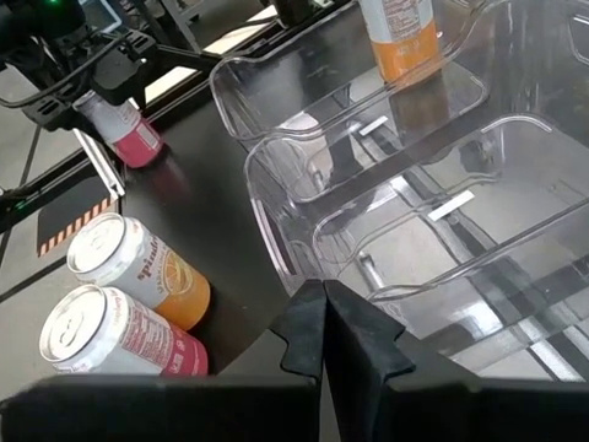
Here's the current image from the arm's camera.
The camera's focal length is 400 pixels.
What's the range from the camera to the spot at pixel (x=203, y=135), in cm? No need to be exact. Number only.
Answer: 59
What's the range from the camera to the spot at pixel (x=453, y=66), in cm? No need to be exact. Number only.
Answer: 45
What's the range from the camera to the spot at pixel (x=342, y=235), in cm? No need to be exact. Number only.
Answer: 37
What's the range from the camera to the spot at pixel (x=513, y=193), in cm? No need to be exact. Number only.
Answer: 33
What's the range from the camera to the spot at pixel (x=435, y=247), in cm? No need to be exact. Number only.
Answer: 33
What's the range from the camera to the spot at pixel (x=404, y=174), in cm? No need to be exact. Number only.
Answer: 39
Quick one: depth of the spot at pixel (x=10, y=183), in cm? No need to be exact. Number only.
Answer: 309
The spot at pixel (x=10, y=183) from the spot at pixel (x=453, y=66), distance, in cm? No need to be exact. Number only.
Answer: 361
